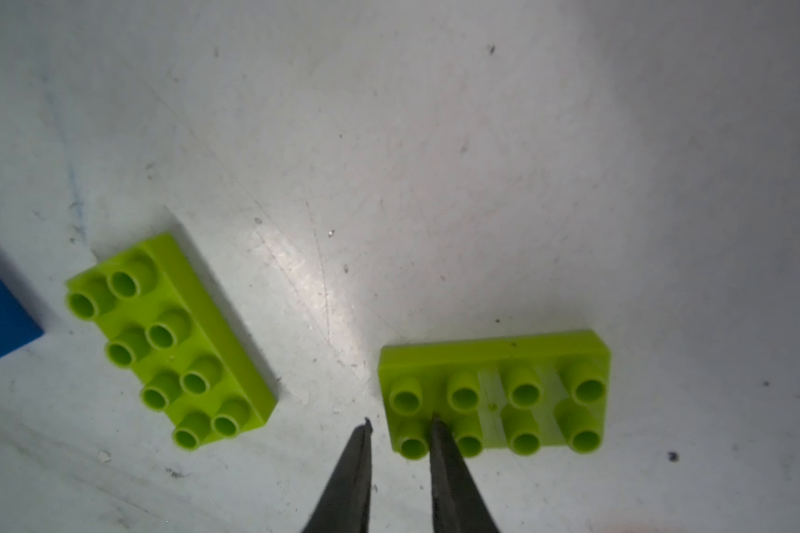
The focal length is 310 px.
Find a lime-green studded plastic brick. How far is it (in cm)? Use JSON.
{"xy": [141, 294], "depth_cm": 8.4}
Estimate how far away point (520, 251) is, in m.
0.09
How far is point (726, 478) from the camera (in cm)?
10.7
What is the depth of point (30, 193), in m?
0.09
